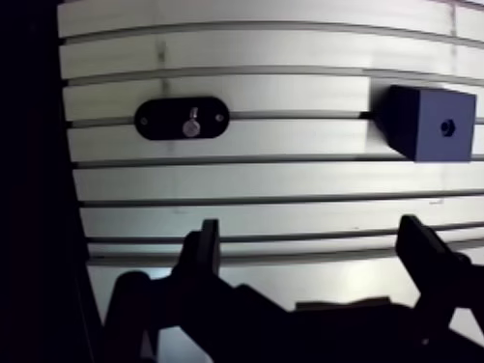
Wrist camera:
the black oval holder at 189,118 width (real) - 4.4 centimeters
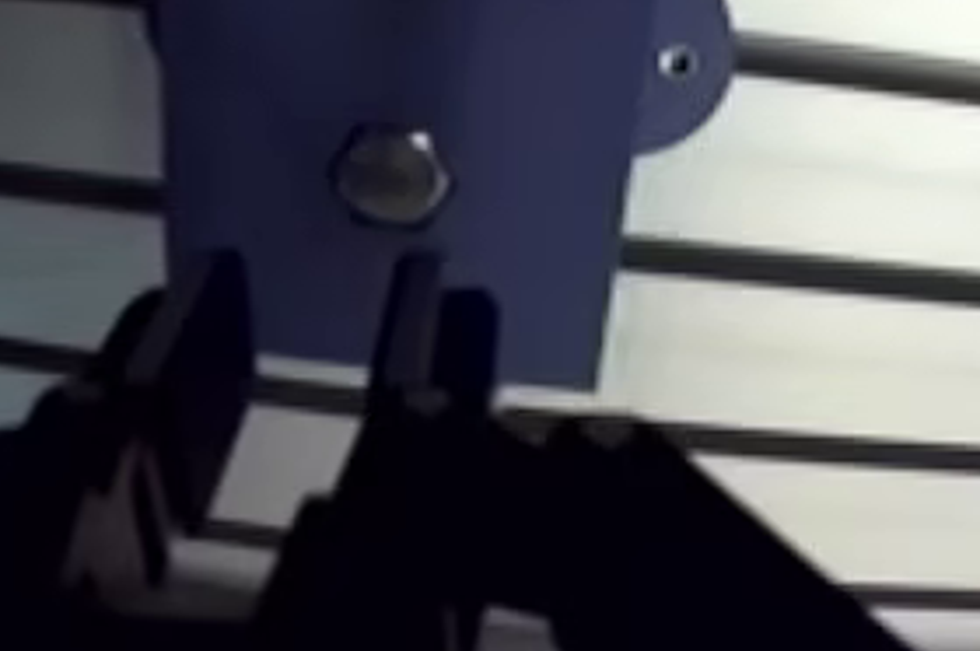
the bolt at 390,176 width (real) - 1.8 centimeters
